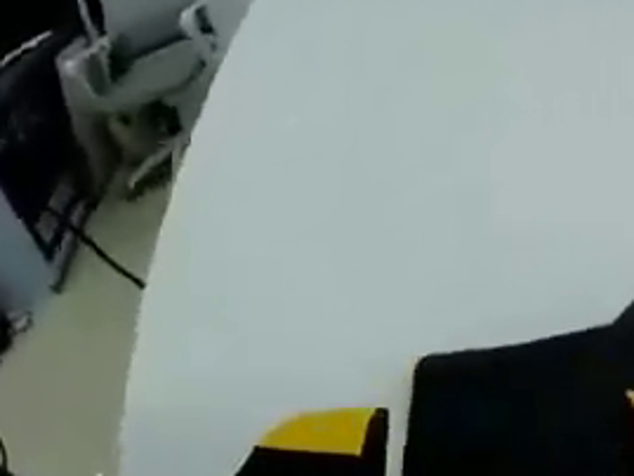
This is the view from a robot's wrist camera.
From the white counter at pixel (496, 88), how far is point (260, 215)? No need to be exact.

0.18 meters

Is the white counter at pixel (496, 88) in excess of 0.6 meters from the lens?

no

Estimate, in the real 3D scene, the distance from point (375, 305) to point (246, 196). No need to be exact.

0.14 meters

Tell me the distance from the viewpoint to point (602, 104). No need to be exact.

0.26 meters

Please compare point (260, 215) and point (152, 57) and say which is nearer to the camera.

point (260, 215)

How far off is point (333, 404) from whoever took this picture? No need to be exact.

0.19 meters

